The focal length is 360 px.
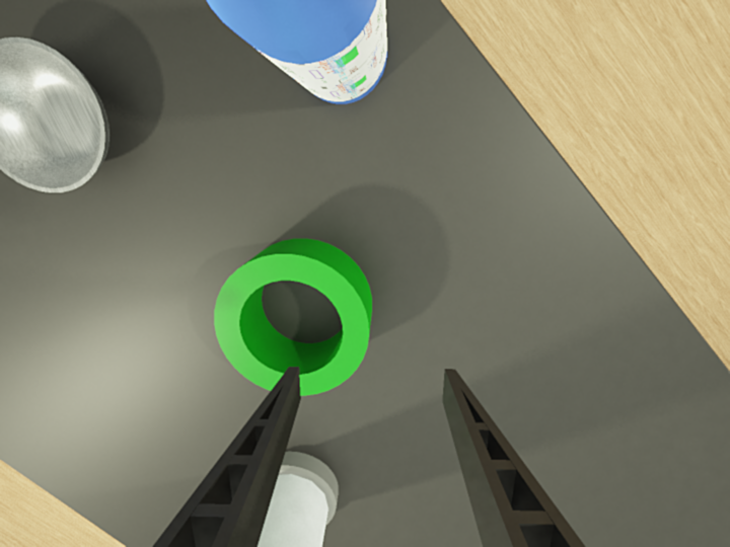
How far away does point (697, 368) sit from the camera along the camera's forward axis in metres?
0.302

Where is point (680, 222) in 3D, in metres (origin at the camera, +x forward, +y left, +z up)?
(1.100, -0.959, 0.155)

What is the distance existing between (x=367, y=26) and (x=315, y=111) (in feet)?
0.417

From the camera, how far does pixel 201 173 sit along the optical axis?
10.98 inches

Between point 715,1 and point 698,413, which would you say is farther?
point 715,1

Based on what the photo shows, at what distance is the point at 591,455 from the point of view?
13.24 inches

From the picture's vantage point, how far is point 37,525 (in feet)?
5.672

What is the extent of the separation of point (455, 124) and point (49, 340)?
1.324 feet

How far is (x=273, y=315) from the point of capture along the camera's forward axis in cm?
31.3

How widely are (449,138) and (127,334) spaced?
0.323 metres

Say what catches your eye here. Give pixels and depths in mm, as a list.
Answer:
- bowl [48,119]: 270 mm

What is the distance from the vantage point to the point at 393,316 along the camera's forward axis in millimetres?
306

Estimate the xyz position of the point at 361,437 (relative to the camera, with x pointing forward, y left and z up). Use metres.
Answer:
(0.348, 0.003, -0.157)

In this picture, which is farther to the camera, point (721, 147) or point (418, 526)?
point (721, 147)

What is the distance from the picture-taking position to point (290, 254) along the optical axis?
0.244 meters

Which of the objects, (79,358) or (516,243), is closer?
(516,243)

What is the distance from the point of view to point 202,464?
0.372m

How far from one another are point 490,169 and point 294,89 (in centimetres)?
15.1
